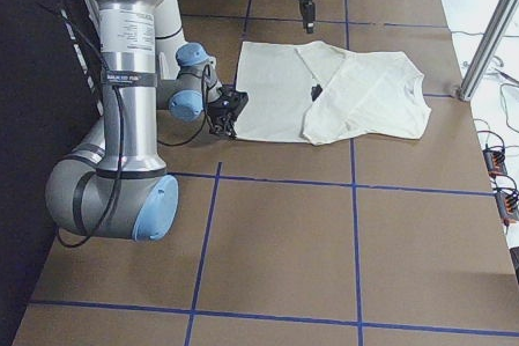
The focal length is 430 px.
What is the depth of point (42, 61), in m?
1.076
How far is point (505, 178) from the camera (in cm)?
136.6
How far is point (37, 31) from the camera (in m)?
1.046
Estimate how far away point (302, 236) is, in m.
1.140
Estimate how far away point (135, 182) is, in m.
0.694
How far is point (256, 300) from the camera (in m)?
1.038
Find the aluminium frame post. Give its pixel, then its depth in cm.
(503, 8), 116.6 cm
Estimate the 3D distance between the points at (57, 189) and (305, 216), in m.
0.646
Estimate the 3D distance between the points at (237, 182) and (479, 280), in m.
0.690
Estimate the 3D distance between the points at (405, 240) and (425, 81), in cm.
65.4
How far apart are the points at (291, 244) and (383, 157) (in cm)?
41.3
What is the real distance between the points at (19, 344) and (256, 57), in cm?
114.9
